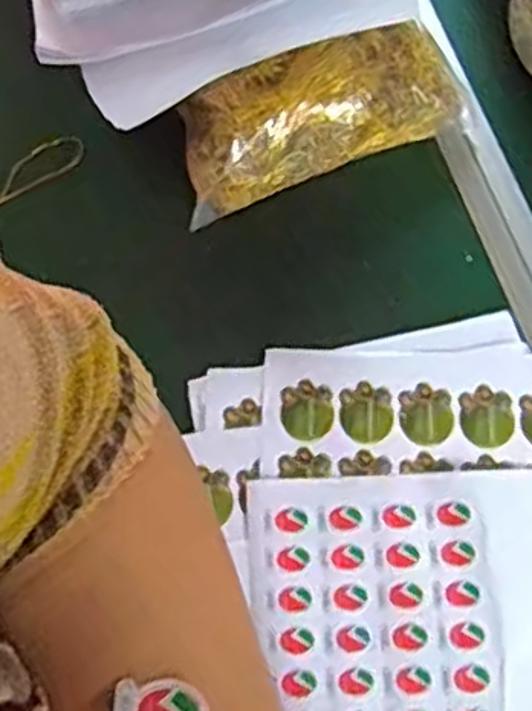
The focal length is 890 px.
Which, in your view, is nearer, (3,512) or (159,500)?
(3,512)

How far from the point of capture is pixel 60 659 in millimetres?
313

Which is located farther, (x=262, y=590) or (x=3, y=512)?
(x=262, y=590)

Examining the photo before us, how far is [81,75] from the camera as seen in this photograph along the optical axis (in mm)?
566

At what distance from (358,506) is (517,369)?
13.5 cm

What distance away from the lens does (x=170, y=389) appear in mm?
610

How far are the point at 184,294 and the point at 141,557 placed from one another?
12.84 inches

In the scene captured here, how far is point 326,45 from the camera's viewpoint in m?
0.56

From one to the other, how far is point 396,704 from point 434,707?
0.071ft

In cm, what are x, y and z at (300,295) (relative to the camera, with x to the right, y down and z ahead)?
(2.3, -4.2, 61.2)

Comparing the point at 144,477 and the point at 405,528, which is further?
the point at 405,528

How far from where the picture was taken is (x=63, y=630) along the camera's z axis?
31.2 cm

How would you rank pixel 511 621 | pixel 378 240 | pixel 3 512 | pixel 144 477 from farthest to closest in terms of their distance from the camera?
pixel 378 240
pixel 511 621
pixel 144 477
pixel 3 512

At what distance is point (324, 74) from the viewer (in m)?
0.56

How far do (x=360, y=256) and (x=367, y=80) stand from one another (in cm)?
12.1

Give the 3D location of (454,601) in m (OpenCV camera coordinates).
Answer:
(0.111, 0.141, 0.561)

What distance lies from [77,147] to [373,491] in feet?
1.06

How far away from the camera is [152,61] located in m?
0.56

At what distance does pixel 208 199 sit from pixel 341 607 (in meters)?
0.27

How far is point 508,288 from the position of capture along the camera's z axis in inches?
23.83

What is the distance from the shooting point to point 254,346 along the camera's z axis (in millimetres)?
608

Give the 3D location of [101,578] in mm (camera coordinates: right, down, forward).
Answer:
(-54, 72, 312)

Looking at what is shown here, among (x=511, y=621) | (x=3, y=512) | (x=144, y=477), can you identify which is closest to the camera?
(x=3, y=512)
